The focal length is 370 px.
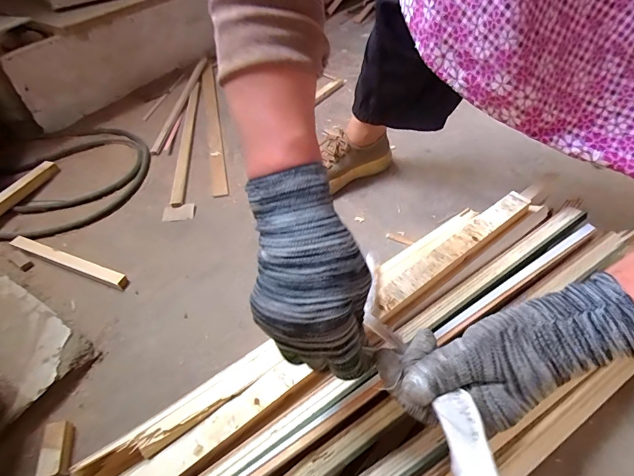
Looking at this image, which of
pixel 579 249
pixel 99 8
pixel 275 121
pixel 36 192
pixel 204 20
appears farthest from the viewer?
pixel 204 20

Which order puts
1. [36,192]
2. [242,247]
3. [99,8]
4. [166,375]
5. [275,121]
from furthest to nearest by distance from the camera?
[99,8] → [36,192] → [242,247] → [166,375] → [275,121]

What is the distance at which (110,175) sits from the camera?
823 mm

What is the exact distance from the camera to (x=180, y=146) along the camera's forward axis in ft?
2.964

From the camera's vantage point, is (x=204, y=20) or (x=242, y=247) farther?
(x=204, y=20)

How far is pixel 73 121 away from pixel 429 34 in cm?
97.2

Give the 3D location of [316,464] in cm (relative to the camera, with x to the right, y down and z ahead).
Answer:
(0.0, 19.5, 32.2)

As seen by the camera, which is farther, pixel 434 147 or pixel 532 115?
pixel 434 147

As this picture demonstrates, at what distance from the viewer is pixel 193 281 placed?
0.635 m

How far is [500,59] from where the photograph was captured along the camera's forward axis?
395 millimetres

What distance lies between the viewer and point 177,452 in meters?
0.343

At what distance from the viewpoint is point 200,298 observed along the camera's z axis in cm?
60.9

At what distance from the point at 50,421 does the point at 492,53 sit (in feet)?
2.241

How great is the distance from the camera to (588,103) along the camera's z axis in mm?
425

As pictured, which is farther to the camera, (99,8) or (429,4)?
(99,8)

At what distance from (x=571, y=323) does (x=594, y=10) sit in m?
0.357

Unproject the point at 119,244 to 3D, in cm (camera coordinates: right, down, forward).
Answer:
(-36.5, 1.1, 69.2)

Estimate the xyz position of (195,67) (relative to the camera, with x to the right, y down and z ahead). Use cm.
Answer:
(-39.7, -55.6, 121.8)

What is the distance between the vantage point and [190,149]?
2.932 feet

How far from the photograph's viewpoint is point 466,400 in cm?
22.4

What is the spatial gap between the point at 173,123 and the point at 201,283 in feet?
1.792

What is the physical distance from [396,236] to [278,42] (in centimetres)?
47.4

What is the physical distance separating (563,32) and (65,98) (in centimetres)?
107.4
